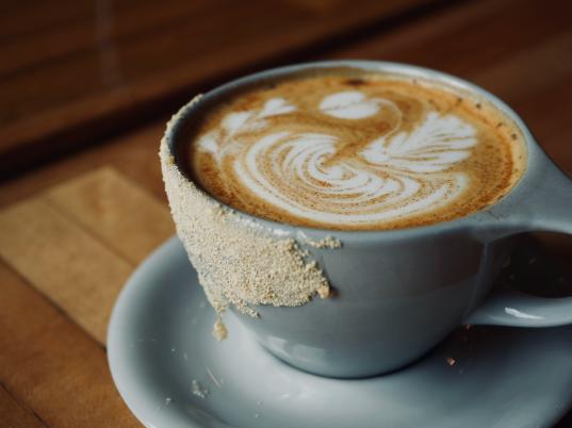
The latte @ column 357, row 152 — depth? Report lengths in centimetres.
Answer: 32.0 centimetres
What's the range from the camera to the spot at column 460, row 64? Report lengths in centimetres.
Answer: 47.8 centimetres
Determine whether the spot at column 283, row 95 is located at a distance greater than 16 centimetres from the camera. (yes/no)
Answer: yes
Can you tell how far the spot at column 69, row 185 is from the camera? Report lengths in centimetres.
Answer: 39.6 centimetres
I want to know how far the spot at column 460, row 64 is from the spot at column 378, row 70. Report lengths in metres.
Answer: 0.133 metres
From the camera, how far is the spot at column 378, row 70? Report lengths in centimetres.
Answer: 35.2 centimetres
